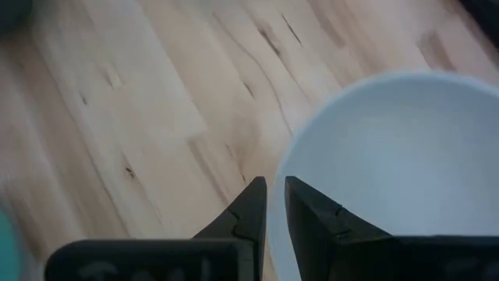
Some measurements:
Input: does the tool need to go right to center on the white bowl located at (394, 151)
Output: yep
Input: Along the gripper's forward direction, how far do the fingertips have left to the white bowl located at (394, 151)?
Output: It's 0.077 metres.
